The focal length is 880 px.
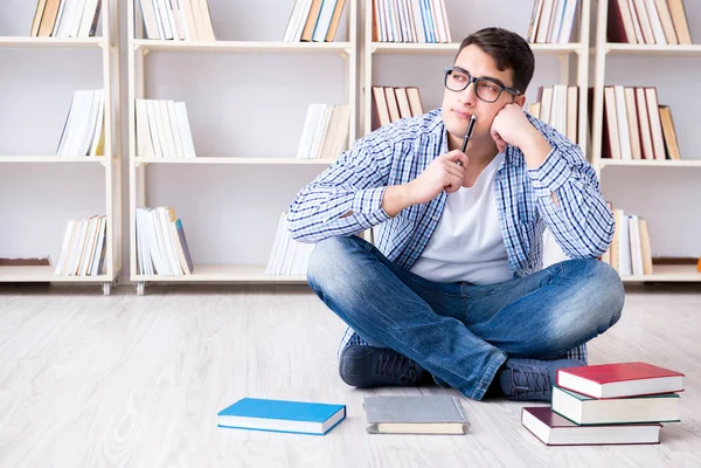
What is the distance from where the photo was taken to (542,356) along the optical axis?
1.84 m

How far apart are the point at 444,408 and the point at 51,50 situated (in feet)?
8.23

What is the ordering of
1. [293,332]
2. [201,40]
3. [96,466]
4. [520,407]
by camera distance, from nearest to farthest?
[96,466] → [520,407] → [293,332] → [201,40]

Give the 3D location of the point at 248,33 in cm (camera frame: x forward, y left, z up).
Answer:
(353, 41, 81)

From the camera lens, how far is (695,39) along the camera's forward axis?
3645mm

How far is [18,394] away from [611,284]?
1.25m

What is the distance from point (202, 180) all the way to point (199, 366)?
1.58m

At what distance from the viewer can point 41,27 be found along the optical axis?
322cm

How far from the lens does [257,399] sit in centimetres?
172

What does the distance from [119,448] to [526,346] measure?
0.84 m

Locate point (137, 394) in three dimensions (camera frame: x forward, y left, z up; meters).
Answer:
(1.85, 0.45, -0.34)

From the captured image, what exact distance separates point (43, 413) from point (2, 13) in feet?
7.37

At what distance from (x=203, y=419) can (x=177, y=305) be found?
1.42 metres

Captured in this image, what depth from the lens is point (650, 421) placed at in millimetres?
1540

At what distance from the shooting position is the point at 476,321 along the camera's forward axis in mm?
1946

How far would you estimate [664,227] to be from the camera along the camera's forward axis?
12.1ft

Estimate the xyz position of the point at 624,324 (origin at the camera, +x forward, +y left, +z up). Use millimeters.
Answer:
(2779, -867, -286)

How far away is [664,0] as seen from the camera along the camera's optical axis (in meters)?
3.35

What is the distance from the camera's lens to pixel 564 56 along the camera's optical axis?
3531 mm

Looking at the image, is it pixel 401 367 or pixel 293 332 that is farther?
pixel 293 332

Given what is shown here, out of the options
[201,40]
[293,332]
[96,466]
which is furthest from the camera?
[201,40]

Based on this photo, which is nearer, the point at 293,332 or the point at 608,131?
the point at 293,332
